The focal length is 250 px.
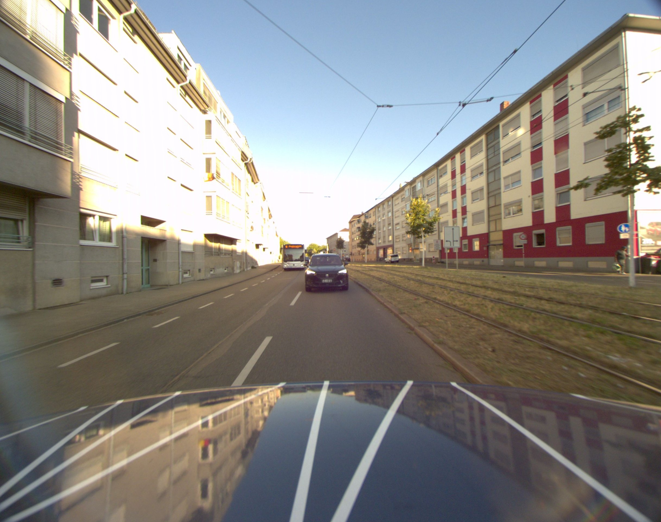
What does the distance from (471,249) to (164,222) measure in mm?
32240

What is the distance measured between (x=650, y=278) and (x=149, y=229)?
1063 inches

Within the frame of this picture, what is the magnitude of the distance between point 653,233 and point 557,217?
5.10 m

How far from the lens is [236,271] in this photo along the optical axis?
2276cm

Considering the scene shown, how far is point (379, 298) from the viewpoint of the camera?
27.3 feet

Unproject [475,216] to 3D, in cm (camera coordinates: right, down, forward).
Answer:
(1774, -549, 3049)

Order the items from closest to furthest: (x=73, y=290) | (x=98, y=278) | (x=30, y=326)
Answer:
1. (x=30, y=326)
2. (x=73, y=290)
3. (x=98, y=278)

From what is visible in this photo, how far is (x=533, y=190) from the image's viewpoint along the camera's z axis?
73.7 feet

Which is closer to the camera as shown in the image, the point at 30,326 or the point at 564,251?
the point at 30,326

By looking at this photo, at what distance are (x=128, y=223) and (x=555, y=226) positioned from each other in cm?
2913

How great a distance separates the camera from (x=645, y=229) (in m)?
15.8

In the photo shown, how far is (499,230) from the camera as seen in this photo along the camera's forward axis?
2842cm

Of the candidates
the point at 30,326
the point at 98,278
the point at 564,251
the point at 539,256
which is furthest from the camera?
the point at 539,256

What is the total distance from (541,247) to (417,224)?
10.6 meters

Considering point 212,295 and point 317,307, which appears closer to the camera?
point 317,307

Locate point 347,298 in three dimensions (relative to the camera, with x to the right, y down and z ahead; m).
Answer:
(0.63, 1.38, 9.01)

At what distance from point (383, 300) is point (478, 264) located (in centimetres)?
2612

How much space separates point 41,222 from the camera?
727 cm

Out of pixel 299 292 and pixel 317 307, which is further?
pixel 299 292

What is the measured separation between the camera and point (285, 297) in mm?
9960

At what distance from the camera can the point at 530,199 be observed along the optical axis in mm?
22797

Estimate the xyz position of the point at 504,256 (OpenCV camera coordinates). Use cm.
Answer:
(1818, -51, 2606)

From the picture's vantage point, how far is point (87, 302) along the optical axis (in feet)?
28.6
